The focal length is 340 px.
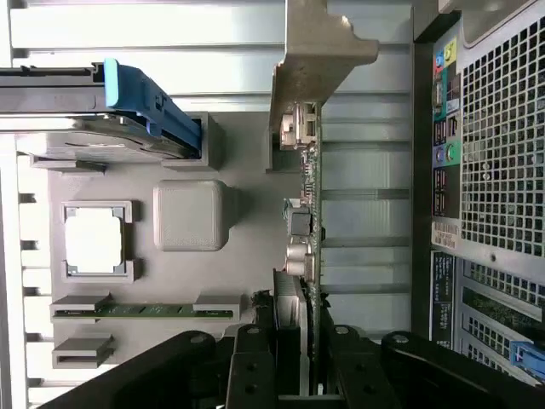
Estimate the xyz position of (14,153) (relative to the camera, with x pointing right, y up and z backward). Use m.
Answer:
(-0.216, 0.046, -0.279)

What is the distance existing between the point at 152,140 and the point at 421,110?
201 mm

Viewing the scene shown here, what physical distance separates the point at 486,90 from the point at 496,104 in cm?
1.4

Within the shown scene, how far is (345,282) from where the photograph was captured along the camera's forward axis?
28.1 cm

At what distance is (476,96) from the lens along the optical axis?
20.4cm

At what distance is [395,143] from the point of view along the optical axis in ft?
0.897

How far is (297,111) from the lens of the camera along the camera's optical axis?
0.421ft

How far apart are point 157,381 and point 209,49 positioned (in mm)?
257

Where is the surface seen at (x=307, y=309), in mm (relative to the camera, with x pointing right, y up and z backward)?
(13, -37, -124)

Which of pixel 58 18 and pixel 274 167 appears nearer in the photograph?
pixel 274 167

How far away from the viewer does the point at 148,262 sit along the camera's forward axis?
0.275m

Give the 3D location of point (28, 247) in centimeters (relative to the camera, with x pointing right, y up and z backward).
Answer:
(-20.9, -3.3, -28.5)

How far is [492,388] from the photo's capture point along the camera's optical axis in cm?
7.9

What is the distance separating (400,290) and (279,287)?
181 mm

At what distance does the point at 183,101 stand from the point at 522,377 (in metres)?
0.290

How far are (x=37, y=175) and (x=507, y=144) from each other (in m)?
0.340

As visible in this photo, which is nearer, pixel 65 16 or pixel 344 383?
pixel 344 383

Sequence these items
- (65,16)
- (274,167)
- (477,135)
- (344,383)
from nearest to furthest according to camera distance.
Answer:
(344,383) → (477,135) → (274,167) → (65,16)

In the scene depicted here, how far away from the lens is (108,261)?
0.855 feet

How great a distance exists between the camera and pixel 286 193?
0.273 meters

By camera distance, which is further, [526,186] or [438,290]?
[438,290]

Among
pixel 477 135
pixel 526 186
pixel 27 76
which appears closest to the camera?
pixel 27 76

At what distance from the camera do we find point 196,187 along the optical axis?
13.3cm
